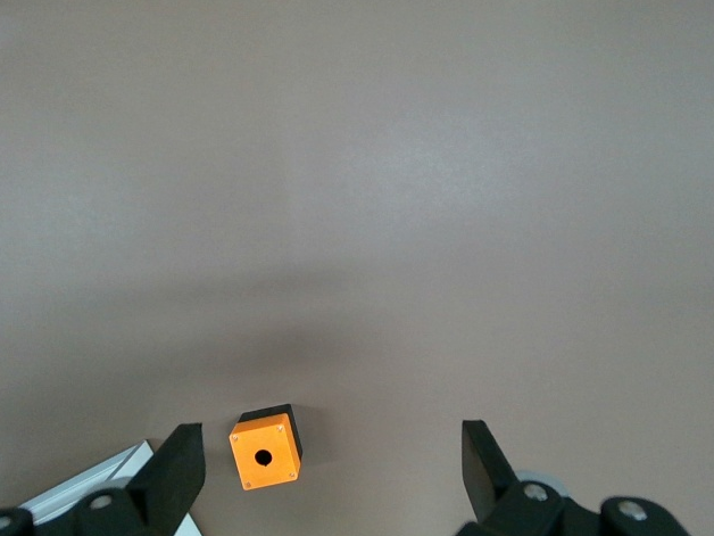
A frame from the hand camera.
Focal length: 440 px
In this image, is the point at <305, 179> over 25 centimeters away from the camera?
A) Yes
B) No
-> A
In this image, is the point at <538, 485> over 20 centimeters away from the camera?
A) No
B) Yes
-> A
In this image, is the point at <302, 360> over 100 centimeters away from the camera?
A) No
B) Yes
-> A
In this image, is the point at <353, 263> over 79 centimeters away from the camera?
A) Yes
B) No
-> B
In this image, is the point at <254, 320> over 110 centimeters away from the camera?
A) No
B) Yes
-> A
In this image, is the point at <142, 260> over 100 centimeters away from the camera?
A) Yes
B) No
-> B
